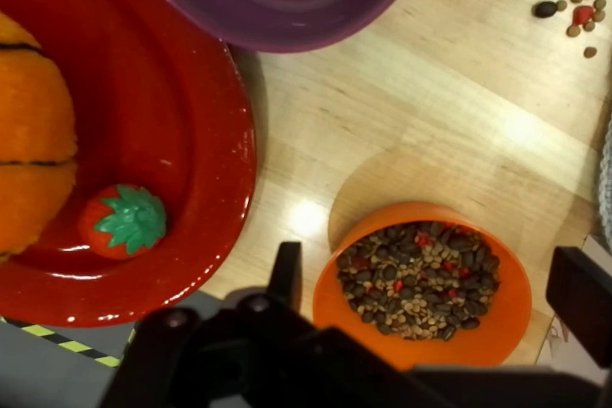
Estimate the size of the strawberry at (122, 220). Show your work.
True size ≈ 4.1 cm
Edges: (104, 190), (142, 253)
Size in the image = √((142 - 104)² + (253 - 190)²) = 74 px
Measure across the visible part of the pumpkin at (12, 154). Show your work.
True size ≈ 10.7 cm
Edges: (12, 20), (12, 254)
Size in the image = 254 - 20 = 234 px
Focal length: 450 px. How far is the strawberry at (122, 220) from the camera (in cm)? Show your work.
Distance from the camera = focal length · true size / size in the image = 450 · 4.1 / 74 = 24.9 cm
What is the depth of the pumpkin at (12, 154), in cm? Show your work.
Distance from the camera = focal length · true size / size in the image = 450 · 10.7 / 234 = 20.6 cm
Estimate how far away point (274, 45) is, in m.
0.184
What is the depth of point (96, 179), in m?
0.278
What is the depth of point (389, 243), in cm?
27.4
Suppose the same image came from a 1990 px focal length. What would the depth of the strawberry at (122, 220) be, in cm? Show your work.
Distance from the camera = focal length · true size / size in the image = 1990 · 4.1 / 74 = 110.3 cm
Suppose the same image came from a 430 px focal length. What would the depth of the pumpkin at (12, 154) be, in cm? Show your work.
Distance from the camera = focal length · true size / size in the image = 430 · 10.7 / 234 = 19.7 cm
